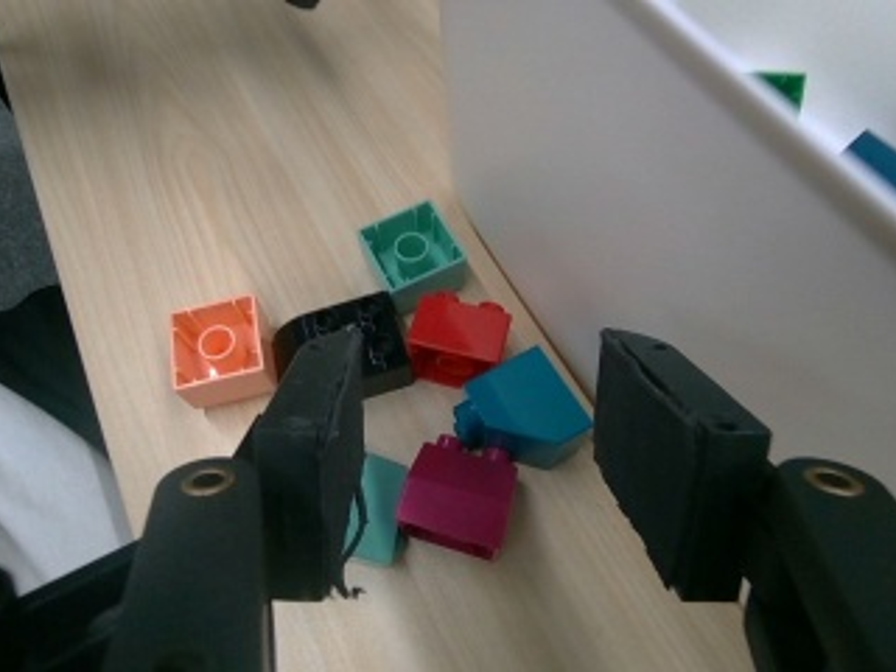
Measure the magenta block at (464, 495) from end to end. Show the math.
True size ≈ 3.1 cm
Edges: (408, 479), (510, 508)
Size in pixels = √((510 − 408)² + (508 − 479)²) = 106 px
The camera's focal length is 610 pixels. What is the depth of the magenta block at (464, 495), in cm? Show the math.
Depth = focal length × true size ÷ size in pixels = 610 × 3.1 ÷ 106 = 17.8 cm
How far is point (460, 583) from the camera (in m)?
0.196
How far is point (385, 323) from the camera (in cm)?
21.6
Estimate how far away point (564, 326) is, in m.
0.204
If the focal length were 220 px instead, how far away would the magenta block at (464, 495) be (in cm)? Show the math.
Depth = focal length × true size ÷ size in pixels = 220 × 3.1 ÷ 106 = 6.4 cm
